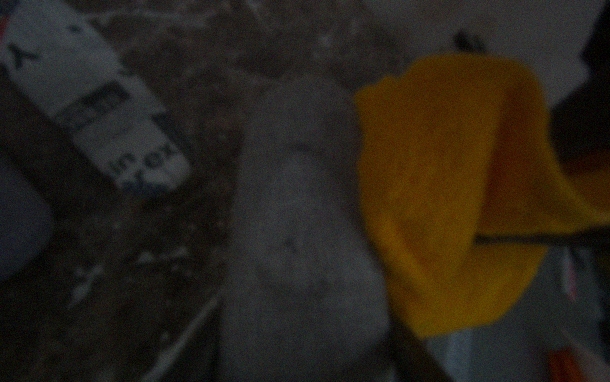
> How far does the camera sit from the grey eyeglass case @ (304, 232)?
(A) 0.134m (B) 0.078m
(B)
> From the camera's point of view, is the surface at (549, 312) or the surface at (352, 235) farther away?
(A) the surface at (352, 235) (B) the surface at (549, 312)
(B)
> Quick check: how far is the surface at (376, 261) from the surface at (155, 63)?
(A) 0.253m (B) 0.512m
(A)
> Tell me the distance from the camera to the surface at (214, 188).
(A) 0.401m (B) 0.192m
(B)
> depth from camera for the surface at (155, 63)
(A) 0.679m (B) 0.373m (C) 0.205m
(C)
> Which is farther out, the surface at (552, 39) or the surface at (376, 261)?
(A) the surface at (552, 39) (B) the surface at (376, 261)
(A)
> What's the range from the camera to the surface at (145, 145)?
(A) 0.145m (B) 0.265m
(A)
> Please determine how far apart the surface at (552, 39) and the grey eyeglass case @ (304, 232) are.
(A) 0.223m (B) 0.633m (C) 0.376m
(B)
